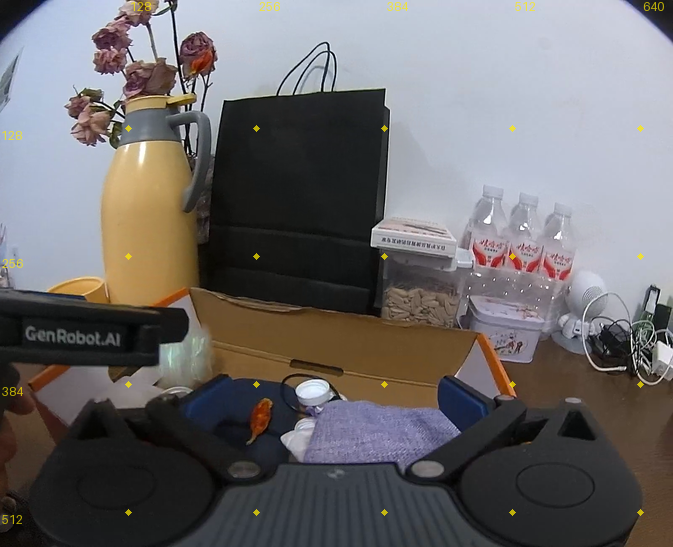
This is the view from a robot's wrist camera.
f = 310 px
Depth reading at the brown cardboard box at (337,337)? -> 31.6 cm
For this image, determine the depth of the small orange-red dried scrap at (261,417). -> 20.8 cm
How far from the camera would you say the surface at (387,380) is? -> 31.8 cm
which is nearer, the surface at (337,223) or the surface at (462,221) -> The surface at (337,223)
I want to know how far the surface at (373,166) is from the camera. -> 35.3 cm
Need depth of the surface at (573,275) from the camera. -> 41.9 cm
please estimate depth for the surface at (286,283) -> 43.7 cm
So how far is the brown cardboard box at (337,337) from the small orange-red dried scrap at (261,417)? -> 13.0 cm
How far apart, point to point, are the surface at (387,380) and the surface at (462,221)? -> 29.6 cm
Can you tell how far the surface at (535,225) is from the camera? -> 41.1 cm
